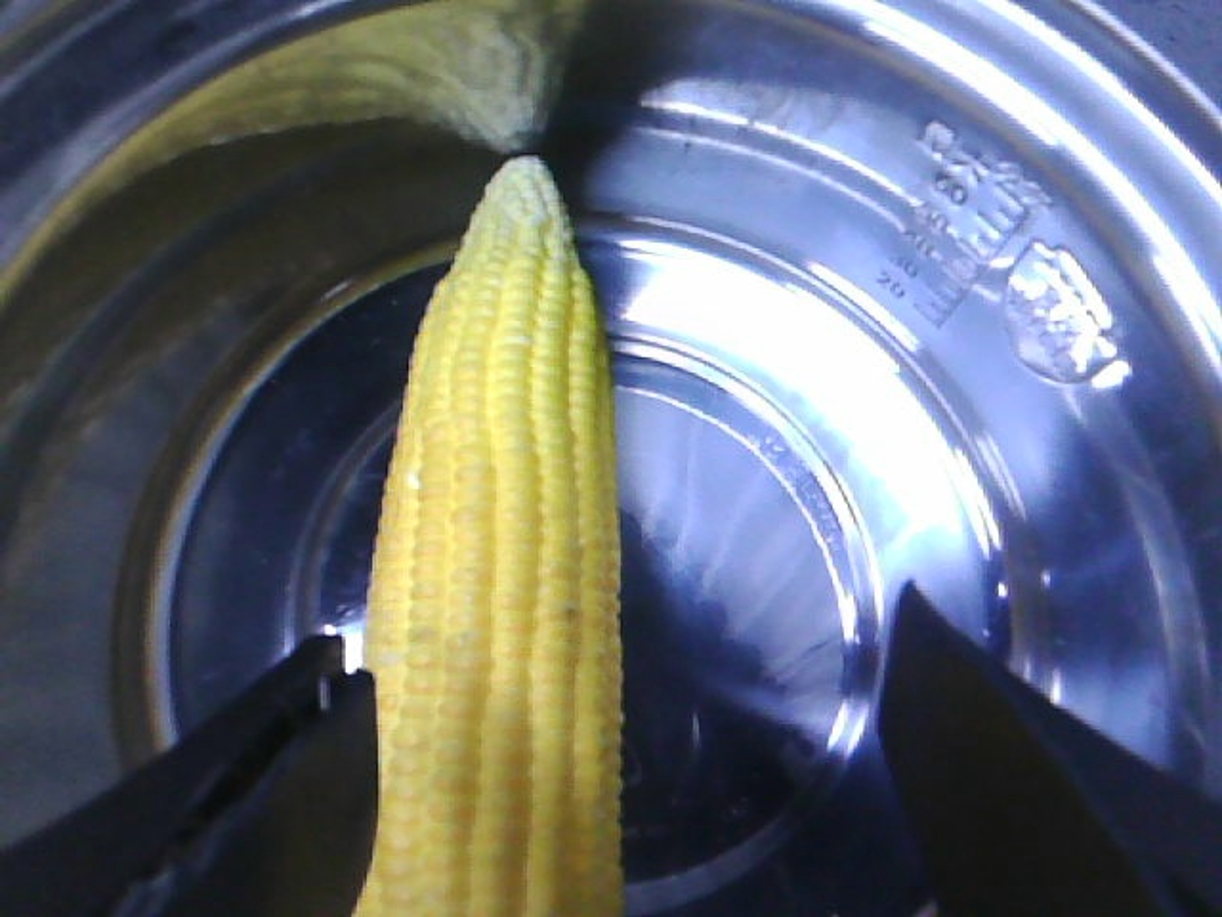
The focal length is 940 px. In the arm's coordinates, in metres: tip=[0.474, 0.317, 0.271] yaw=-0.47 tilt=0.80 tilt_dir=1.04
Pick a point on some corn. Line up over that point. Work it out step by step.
Corn: at (493, 606)
Where the gripper would land: (614, 745)
Offset right in the picture ≈ -0.021 m
Offset up in the picture ≈ 0.022 m
Picture right, in the arm's axes = (cos(yaw), sin(yaw)) = (cos(-0.47), sin(-0.47)) = (0.892, -0.453)
Picture up, in the arm's axes = (-sin(yaw), cos(yaw)) = (0.453, 0.892)
Move = offset right × picture right + offset up × picture up = -0.021 × (0.892, -0.453) + 0.022 × (0.453, 0.892) = (-0.009, 0.029) m
New position = tip + move = (0.474, 0.317) + (-0.009, 0.029) = (0.465, 0.346) m
Length of the move = √((-0.009)² + 0.029²) = 0.030 m
Already lined up (within 0.02 m)? 0.030 ≥ 0.02, so no
